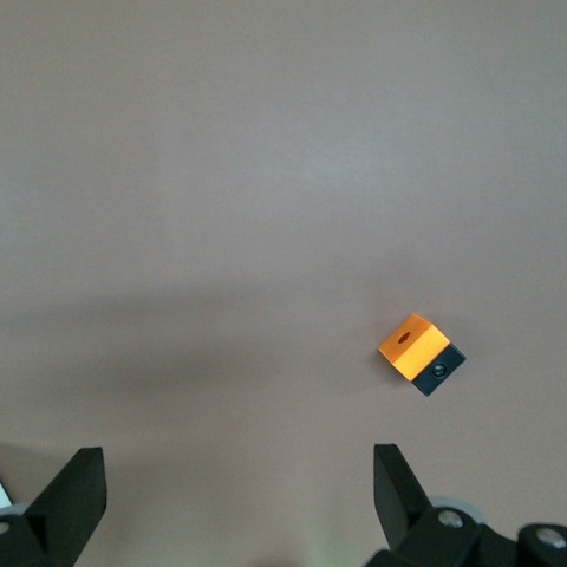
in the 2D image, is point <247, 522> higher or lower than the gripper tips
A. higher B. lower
B.
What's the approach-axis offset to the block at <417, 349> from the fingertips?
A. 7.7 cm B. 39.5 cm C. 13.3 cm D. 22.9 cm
B.
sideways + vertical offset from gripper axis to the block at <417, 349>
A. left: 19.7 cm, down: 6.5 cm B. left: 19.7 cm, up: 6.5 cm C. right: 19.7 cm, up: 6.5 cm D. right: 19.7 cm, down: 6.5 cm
D.
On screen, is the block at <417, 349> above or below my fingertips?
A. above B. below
A.
